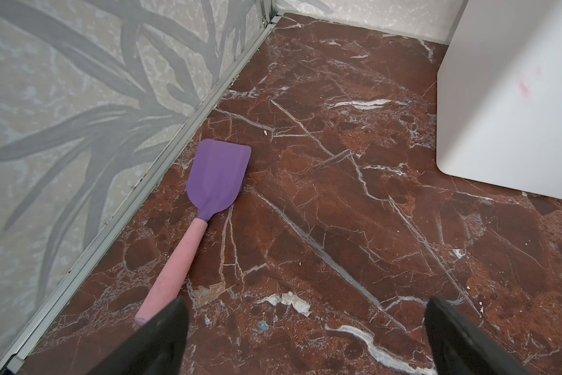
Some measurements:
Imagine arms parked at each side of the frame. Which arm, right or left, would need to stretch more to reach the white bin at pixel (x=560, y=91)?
Left.

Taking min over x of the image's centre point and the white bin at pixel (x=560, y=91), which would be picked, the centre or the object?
The centre.

